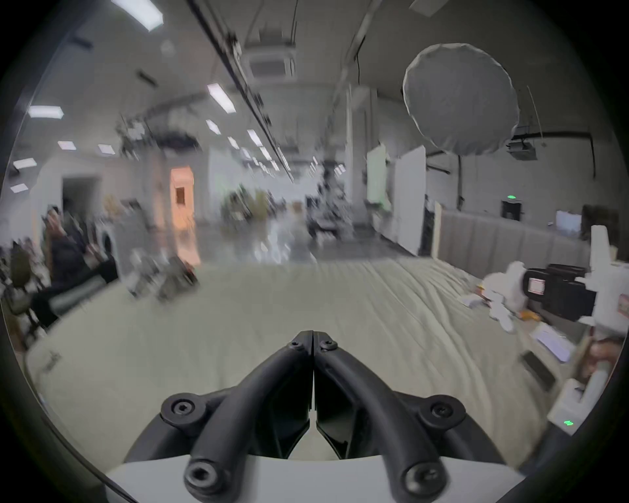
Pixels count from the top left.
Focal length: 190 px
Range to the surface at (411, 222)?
Around 2.87 m.
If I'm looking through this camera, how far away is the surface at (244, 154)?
Around 6.30 m.
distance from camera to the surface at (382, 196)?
Around 3.66 m.
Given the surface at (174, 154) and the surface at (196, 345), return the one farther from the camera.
The surface at (174, 154).
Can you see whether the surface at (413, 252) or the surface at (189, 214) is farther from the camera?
The surface at (189, 214).
